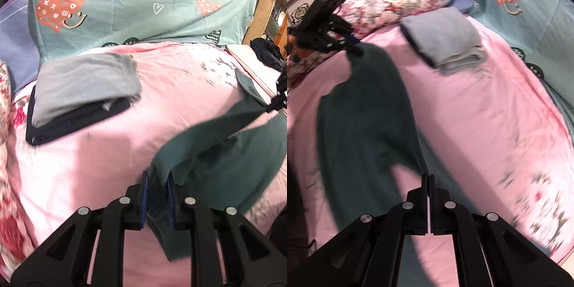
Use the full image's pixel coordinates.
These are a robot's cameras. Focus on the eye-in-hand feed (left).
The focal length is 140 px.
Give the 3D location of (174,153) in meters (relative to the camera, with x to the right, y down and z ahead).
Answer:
(0.034, 0.011, 0.147)

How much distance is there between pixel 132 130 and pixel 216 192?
0.189m

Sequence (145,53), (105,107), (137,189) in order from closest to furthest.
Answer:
(137,189)
(105,107)
(145,53)

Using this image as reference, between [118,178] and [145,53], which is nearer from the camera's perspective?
[118,178]

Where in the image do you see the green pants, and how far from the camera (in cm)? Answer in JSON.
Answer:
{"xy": [233, 154], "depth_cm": 22.9}

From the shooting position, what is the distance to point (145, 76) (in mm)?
333

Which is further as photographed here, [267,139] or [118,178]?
[267,139]

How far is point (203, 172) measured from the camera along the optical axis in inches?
8.45

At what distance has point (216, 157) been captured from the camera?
0.224 metres

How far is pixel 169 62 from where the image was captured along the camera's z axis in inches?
14.92

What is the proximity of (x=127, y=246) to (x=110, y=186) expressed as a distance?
101mm

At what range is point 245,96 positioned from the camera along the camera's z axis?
0.363m

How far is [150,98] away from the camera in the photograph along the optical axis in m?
0.299

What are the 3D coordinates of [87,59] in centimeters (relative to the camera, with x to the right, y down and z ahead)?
(-11.8, -16.7, 22.2)

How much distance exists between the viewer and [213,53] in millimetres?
486

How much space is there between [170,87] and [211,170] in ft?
0.747

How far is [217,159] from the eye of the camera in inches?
8.76

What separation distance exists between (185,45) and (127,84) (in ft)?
1.429

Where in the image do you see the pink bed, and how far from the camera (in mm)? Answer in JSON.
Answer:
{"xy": [79, 168], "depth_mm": 213}
